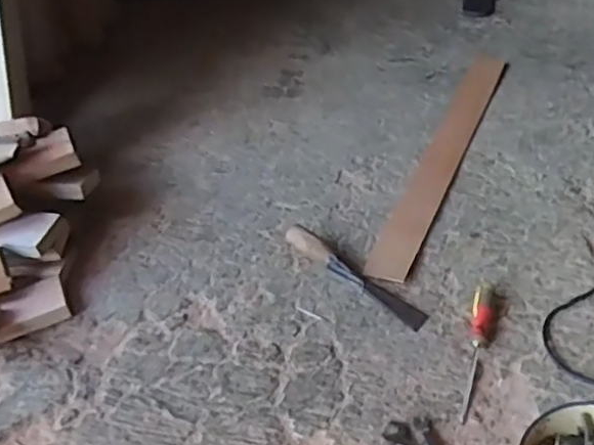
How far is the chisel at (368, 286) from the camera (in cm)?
103.9
